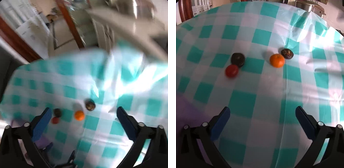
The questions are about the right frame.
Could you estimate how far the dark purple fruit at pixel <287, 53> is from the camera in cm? 22.3 centimetres
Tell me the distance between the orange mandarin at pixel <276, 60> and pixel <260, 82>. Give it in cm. 7.4 centimetres
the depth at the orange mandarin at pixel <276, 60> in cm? 20.2 centimetres
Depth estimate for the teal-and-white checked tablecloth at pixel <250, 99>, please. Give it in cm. 17.1 centimetres
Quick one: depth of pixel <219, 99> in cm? 16.6 centimetres
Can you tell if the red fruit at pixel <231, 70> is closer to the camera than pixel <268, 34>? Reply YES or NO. YES
